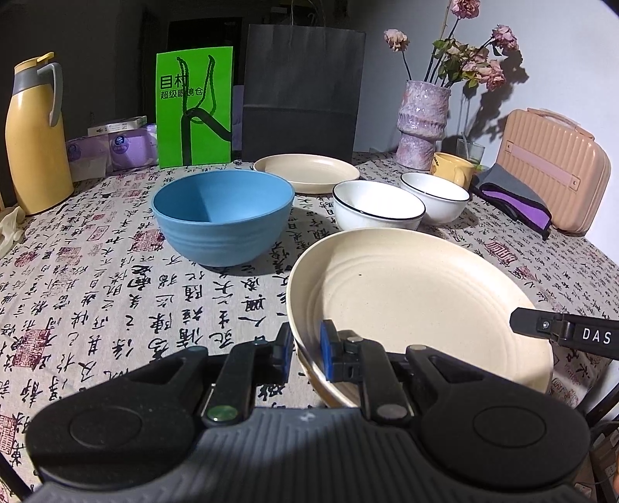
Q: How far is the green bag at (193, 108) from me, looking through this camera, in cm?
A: 54.6
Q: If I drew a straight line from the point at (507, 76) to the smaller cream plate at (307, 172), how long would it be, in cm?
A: 81.0
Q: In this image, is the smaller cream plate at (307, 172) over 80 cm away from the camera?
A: no
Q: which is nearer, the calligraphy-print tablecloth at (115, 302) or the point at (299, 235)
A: calligraphy-print tablecloth at (115, 302)
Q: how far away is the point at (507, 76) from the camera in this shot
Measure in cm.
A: 65.9
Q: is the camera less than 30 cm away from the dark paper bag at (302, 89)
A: no
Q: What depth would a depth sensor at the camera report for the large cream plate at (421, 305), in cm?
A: 21.6
